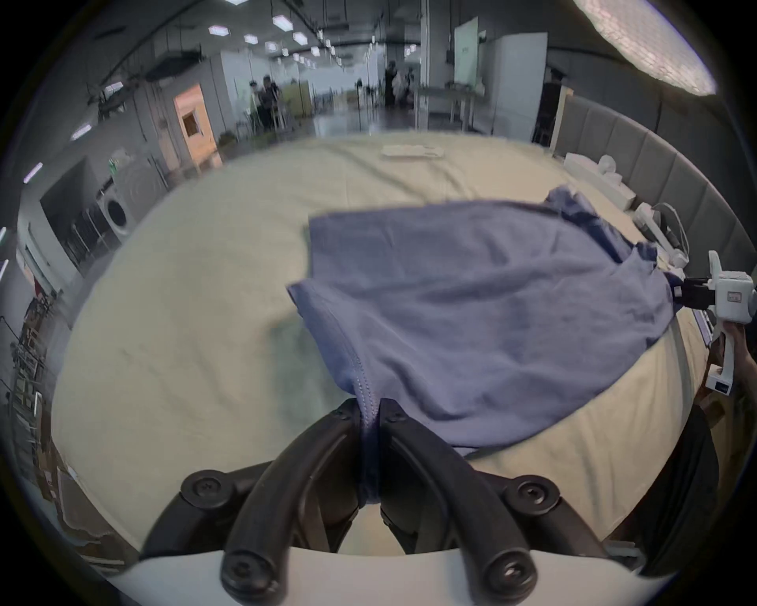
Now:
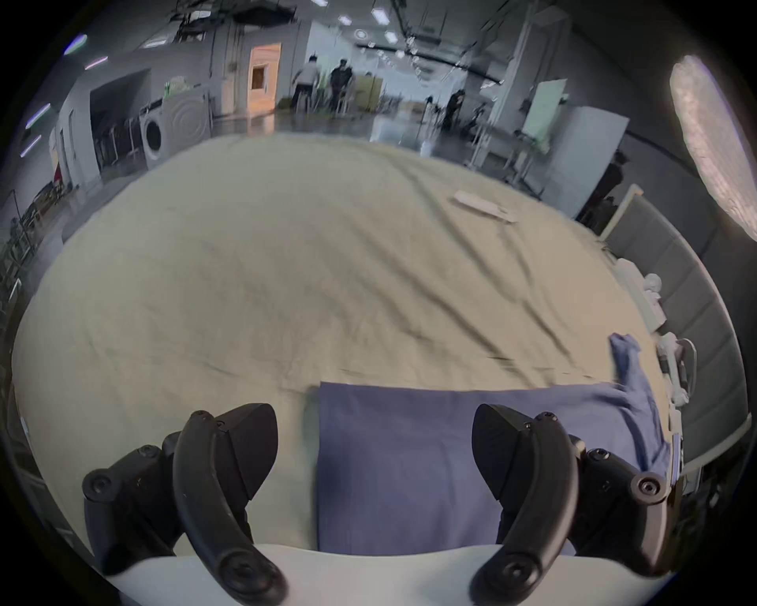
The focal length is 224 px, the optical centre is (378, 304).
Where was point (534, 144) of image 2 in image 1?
[468, 90]
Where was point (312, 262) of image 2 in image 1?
[277, 228]
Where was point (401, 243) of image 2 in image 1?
[339, 196]
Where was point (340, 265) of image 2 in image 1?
[297, 223]
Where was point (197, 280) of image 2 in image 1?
[201, 269]
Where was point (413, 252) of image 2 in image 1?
[349, 199]
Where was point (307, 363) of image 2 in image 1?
[284, 278]
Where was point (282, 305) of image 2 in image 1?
[262, 257]
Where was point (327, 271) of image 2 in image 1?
[289, 229]
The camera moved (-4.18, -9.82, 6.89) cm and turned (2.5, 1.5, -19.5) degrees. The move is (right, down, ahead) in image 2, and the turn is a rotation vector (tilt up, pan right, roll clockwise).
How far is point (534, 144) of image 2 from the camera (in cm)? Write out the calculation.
Match in image 1: (468, 90)
Lens distortion: too large to triangulate
Estimated depth ≈ 213.7 cm
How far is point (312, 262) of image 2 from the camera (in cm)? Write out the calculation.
Match in image 1: (277, 228)
Lens distortion: too large to triangulate
Estimated depth ≈ 22.9 cm
